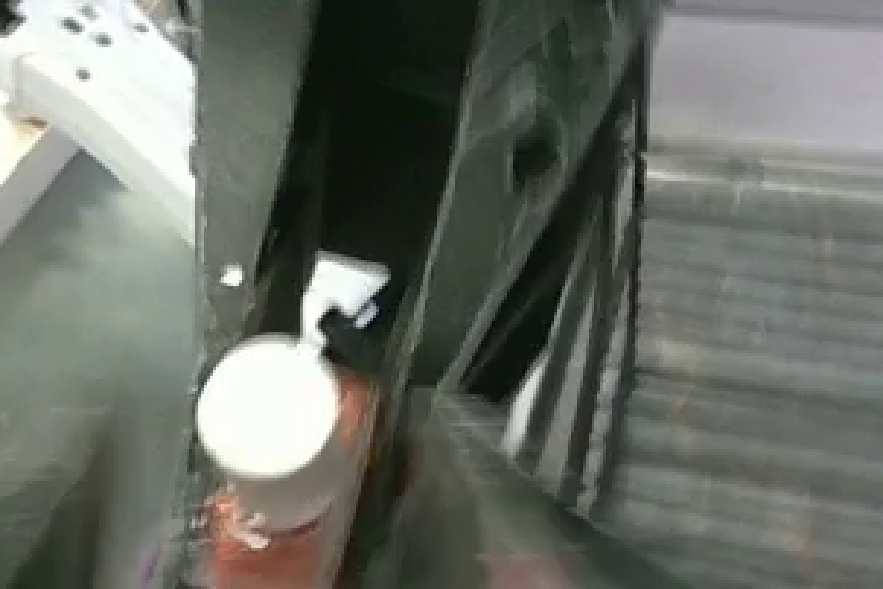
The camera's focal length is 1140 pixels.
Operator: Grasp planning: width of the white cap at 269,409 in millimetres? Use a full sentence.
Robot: A grasp on the white cap at 269,409 requires a jaw opening of about 17 mm.
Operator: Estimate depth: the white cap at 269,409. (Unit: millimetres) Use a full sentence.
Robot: In camera coordinates, the white cap at 269,409 has a depth of 133 mm.
